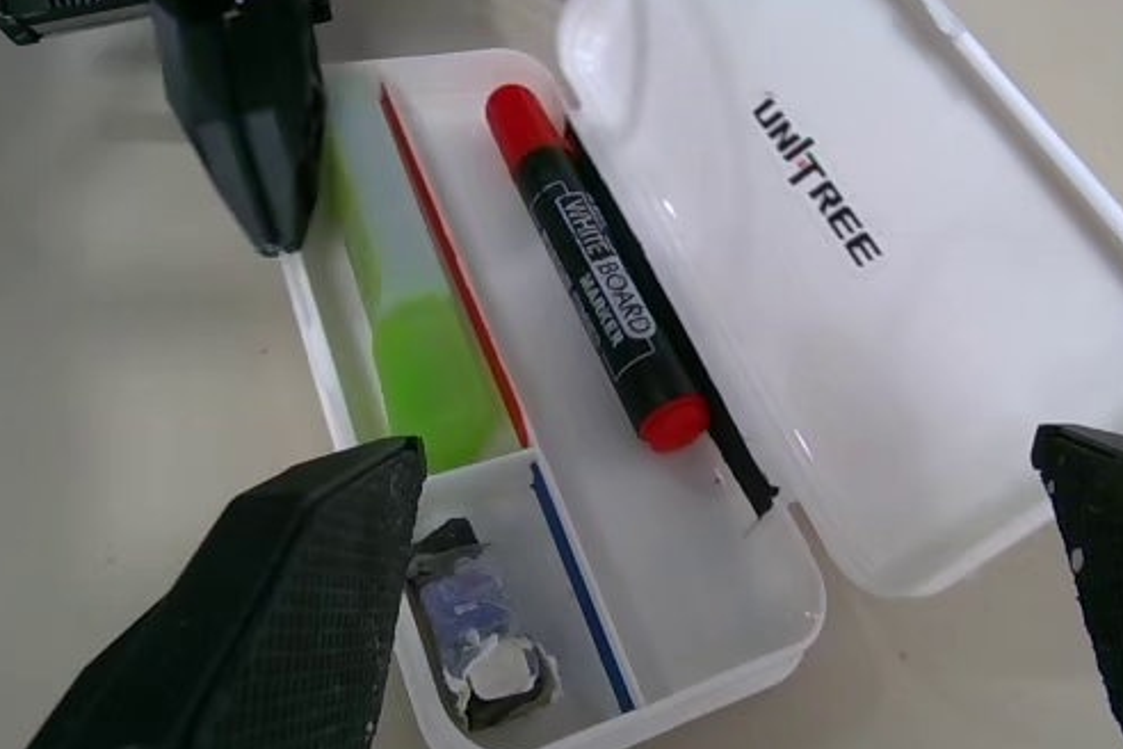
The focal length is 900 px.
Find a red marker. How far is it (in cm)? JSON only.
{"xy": [592, 268], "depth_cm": 22.6}
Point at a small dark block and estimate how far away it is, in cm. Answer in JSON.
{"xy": [485, 633], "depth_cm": 17.7}
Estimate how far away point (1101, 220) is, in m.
0.167
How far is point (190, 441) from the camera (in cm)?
20.5
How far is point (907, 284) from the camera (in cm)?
19.4
